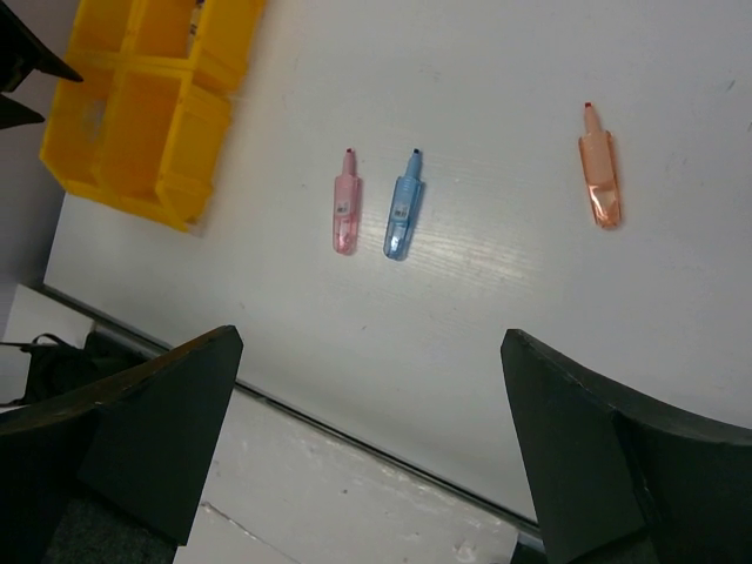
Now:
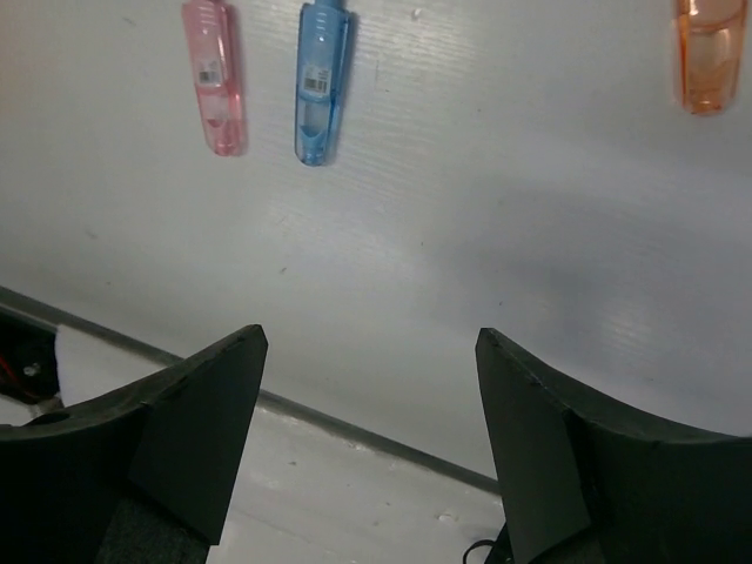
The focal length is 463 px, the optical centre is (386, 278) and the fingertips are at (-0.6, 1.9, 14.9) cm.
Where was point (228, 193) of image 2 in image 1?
[338, 277]
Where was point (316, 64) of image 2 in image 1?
[402, 203]
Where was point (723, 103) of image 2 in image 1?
[618, 224]
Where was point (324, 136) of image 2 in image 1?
[401, 243]
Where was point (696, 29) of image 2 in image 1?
[595, 186]
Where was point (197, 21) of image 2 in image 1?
[341, 183]
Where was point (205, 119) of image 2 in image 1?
[335, 233]
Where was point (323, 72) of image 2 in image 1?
[405, 207]
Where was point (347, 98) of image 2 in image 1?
[416, 224]
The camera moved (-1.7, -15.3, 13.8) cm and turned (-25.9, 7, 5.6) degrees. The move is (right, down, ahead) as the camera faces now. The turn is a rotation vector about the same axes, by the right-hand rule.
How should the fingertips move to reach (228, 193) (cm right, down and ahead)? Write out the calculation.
Same point in image 1: (338, 277)
Lens distortion: small
Without the rotation = (338, 277) rotated by (25.9, -7, -5.6) degrees = (259, 58)
Shift in y = 58 - 193 = -135 px
Pixels from centre = 58 - 278 = -220 px
Depth = (focal length * move down - pixels from centre * move ahead) / shift = (463 * (-15.3) - (-220) * 13.8) / (-135) = (-7083.9 - (-3036)) / (-135) = -4047.9 / (-135) = 30.0 cm
Right of the camera = (x - centre x) * depth / focal length = (228 - 386) * 30.0 / 463 = -10.2 cm
Down from the camera = (y - centre y) * depth / focal length = (193 - 278) * 30.0 / 463 = -5.5 cm
Offset = (right, down, depth) - fingertips = (-10.2, -5.5, 30.0) - (-0.6, 1.9, 14.9) = (-9.6, -7.4, 15.1) cm
If I closed now, would that point be between the fingertips? no
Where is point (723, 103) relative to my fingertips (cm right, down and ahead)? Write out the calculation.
Same point in image 1: (618, 224)
Lens distortion: small
Without the rotation = (618, 224) rotated by (25.9, -7, -5.6) degrees = (567, -31)
Shift in x = 567 - 723 = -156 px
Pixels from centre = 567 - 386 = 181 px
Depth = (focal length * move right - pixels from centre * move ahead) / shift = (463 * (-1.7) - 181 * 13.8) / (-156) = (-787.1 - 2497.8) / (-156) = -3284.9 / (-156) = 21.1 cm
Right of the camera ~ 15.6 cm
Down from the camera ~ -8.1 cm
Offset = (right, down, depth) - fingertips = (15.6, -8.1, 21.1) - (-0.6, 1.9, 14.9) = (16.2, -10.0, 6.2) cm
If I closed now, would that point be between the fingertips? no
